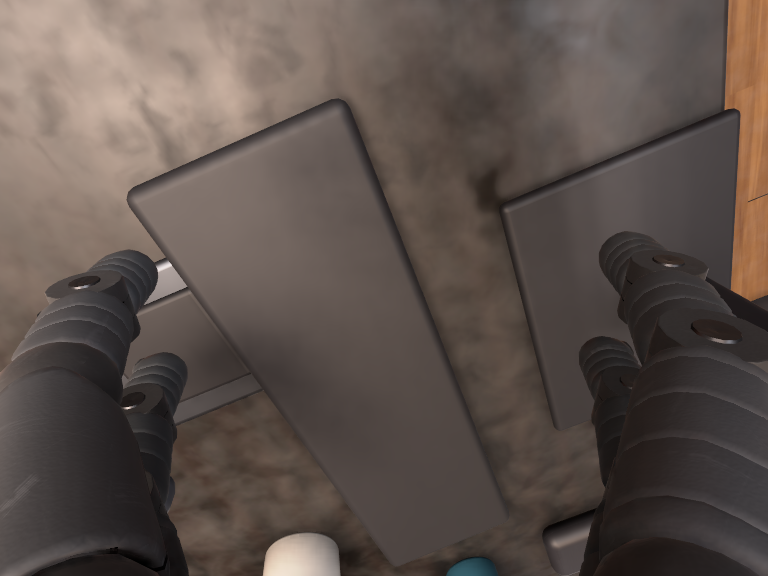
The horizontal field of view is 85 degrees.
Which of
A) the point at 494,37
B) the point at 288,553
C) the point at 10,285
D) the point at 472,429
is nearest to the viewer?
the point at 494,37

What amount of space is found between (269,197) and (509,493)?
0.425 meters

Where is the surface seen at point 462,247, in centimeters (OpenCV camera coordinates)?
(6.1, -3.1, 32.6)

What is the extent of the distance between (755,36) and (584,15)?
1155 millimetres

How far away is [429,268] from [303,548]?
335mm

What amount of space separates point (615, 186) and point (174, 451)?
0.429 m

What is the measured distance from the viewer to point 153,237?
0.879ft

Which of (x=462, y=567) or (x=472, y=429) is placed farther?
(x=462, y=567)

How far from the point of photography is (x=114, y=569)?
0.138 feet

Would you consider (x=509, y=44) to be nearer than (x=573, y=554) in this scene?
Yes

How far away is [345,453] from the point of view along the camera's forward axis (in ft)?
1.259

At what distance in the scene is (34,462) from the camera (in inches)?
2.01

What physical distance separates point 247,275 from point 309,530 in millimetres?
329

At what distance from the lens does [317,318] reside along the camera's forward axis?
12.33 inches

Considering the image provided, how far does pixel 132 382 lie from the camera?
0.127 m

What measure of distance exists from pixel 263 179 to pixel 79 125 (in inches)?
4.38

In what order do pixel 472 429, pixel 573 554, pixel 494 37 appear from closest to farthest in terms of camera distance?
pixel 494 37 < pixel 472 429 < pixel 573 554

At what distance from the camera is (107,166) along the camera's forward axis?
0.264 m

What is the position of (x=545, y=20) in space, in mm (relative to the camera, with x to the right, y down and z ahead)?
(99, -164, 259)

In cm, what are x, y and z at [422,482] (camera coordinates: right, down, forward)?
(3.8, 19.4, 42.1)

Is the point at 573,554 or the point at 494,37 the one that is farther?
the point at 573,554

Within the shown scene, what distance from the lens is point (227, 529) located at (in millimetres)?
445

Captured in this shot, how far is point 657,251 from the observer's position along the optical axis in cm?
10.8
